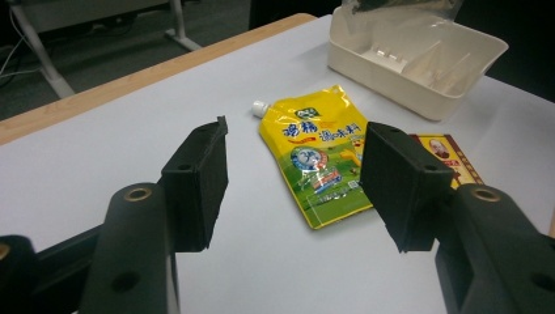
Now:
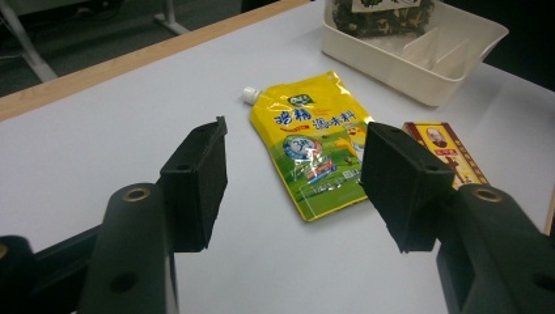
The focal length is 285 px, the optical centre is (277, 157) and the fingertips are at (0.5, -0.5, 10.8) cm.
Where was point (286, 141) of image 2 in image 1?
[293, 153]
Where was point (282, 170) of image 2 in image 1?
[289, 180]
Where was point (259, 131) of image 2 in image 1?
[268, 143]
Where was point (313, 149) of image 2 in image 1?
[320, 160]
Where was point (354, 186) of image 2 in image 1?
[358, 195]
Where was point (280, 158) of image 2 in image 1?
[288, 169]
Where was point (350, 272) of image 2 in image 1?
[354, 277]
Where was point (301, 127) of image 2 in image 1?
[308, 139]
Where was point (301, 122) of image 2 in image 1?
[308, 134]
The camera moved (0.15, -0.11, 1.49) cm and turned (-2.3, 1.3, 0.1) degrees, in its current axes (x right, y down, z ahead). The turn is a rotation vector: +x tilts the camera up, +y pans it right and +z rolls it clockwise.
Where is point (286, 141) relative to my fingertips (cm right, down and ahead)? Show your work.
In image 1: (293, 153)
Lens distortion: small
Without the rotation = (293, 153) rotated by (2.3, -1.3, -0.1) degrees = (287, 142)
Disparity in x = 287 − 286 = 1 px, too small to triangulate
Estimated depth ≈ 31.2 cm
Right of the camera = (x − centre x) × depth / focal length = (286 − 277) × 31.2 / 285 = 1.0 cm
Down from the camera = (y − centre y) × depth / focal length = (141 − 157) × 31.2 / 285 = -1.8 cm
Offset = (right, down, depth) − fingertips = (1.0, -1.8, 31.2) − (0.5, -0.5, 10.8) = (0.5, -1.3, 20.4) cm
Is that point where the fingertips would close? no
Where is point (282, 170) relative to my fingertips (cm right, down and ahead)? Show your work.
In image 1: (289, 180)
Lens distortion: small
Without the rotation = (289, 180) rotated by (2.3, -1.3, -0.1) degrees = (283, 168)
Disparity in y = 168 − 170 = -2 px, too small to triangulate
Estimated depth ≈ 29.6 cm
Right of the camera = (x − centre x) × depth / focal length = (282 − 277) × 29.6 / 285 = 0.5 cm
Down from the camera = (y − centre y) × depth / focal length = (170 − 157) × 29.6 / 285 = 1.4 cm
Offset = (right, down, depth) − fingertips = (0.5, 1.4, 29.6) − (0.5, -0.5, 10.8) = (0.0, 1.9, 18.8) cm
Is that point where the fingertips would close? no
